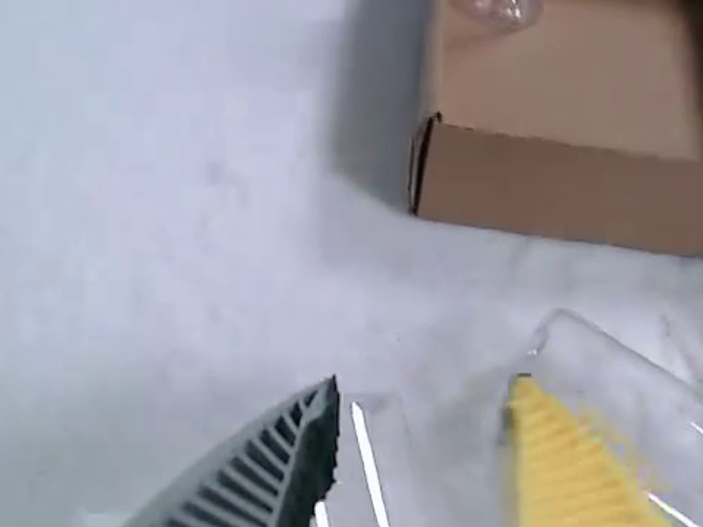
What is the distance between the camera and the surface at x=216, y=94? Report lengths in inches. 10.9 inches
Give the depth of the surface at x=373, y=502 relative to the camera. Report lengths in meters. 0.204 meters
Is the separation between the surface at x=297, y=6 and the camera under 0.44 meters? Yep
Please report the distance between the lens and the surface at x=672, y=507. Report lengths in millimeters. 209 millimeters
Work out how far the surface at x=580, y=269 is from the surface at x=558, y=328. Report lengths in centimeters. 2.6 centimeters
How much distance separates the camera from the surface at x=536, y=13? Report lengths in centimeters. 32.4 centimeters
